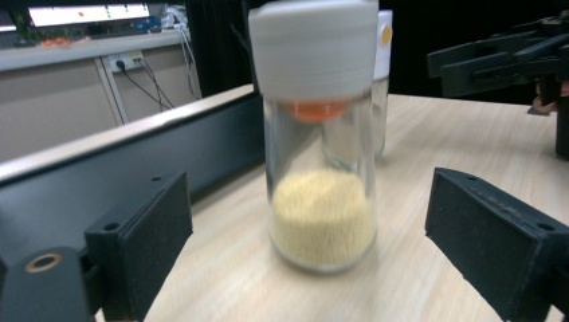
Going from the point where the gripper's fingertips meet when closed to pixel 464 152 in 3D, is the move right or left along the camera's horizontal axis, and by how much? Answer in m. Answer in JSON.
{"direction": "right", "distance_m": 0.161}

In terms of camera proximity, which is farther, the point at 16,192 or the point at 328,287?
the point at 16,192

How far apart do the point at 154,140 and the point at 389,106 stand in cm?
32.5

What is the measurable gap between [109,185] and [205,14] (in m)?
1.235

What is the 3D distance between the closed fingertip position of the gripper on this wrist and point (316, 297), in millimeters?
66

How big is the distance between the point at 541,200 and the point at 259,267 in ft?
0.641

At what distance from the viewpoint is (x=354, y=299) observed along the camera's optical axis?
0.453ft

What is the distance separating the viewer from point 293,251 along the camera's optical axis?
15.2 centimetres

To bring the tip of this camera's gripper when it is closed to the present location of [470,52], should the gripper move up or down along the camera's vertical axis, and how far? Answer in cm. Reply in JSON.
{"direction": "up", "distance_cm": 11.0}

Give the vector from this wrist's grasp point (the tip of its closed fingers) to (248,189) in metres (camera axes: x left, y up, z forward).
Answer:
(0.038, -0.017, 0.127)

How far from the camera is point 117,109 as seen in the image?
1.450 m

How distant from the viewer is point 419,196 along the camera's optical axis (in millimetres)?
213

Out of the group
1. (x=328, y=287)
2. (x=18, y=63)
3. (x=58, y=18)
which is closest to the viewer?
(x=328, y=287)

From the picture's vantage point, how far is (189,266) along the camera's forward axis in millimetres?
166

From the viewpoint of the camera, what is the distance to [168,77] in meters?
1.609

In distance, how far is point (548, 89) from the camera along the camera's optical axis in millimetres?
241

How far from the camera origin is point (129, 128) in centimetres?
42.9

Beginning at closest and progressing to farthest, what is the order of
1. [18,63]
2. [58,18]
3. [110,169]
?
[110,169], [18,63], [58,18]

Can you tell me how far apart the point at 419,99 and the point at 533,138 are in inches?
7.08

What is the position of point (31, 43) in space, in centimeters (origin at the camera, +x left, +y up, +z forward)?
(121.4, 56.8, 139.8)

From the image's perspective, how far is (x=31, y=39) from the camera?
140.4cm

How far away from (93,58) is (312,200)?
1.560 meters

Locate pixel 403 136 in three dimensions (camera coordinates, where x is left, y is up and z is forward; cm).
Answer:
(-13.3, 2.7, 32.1)

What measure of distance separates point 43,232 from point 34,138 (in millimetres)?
1349

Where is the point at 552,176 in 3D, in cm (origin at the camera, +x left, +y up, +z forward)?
(-20.8, -1.2, 22.2)

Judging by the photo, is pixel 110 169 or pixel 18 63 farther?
pixel 18 63

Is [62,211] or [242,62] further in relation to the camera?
[242,62]
